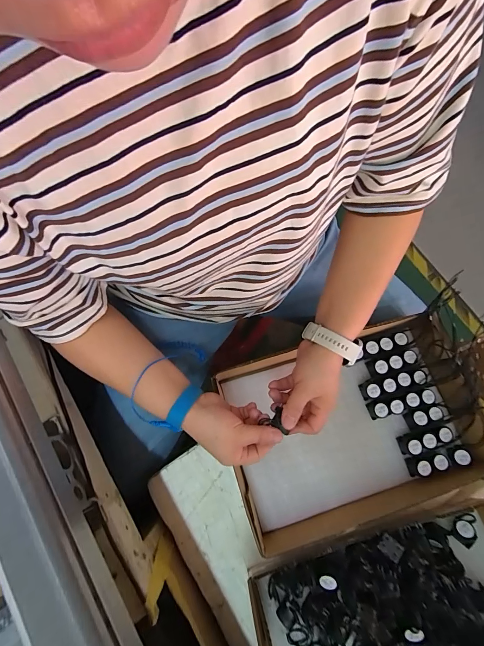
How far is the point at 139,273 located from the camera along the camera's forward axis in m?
0.267

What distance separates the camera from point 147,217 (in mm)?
224

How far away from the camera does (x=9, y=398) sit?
0.291 metres

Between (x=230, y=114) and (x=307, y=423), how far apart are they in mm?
320

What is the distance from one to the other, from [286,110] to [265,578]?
0.543m

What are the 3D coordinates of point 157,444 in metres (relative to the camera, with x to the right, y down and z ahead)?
(-0.133, 0.192, 0.485)

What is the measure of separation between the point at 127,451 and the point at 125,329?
0.748 ft

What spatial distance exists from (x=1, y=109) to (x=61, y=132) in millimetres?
28

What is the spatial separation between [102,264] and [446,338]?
18.70 inches

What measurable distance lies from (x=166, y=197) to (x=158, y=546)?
0.441 meters

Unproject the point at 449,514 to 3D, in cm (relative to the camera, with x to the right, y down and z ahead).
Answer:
(29.3, 27.1, 43.5)

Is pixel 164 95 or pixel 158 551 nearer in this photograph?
pixel 164 95

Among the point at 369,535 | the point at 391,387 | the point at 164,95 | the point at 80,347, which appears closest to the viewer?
the point at 164,95

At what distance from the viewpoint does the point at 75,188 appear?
7.86 inches

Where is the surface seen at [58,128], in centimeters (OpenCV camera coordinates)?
(-10.4, -11.0, 17.4)

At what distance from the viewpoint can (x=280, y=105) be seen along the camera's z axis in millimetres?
186

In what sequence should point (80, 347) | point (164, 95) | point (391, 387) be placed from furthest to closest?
point (391, 387), point (80, 347), point (164, 95)

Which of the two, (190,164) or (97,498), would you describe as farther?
(97,498)

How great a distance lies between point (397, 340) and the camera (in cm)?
49.7

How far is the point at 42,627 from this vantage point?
0.743 ft

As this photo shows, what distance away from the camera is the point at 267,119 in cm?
19.2

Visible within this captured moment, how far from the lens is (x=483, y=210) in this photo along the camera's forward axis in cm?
136.8

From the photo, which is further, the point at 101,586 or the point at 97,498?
the point at 97,498
